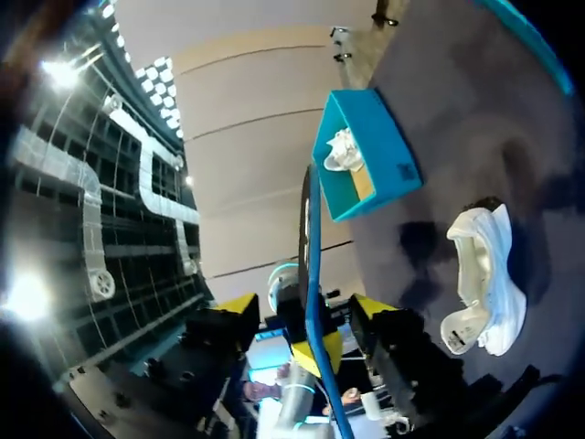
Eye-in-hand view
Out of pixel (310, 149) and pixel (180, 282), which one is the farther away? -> Pixel (180, 282)
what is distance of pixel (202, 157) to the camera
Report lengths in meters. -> 1.65 m
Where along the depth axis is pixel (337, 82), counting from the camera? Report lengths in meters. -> 1.71 m
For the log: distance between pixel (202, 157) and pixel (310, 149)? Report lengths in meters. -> 1.11 m
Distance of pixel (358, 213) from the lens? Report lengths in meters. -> 0.64 m
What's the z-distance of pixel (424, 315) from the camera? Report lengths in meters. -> 0.46 m
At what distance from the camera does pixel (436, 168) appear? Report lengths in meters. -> 0.33 m
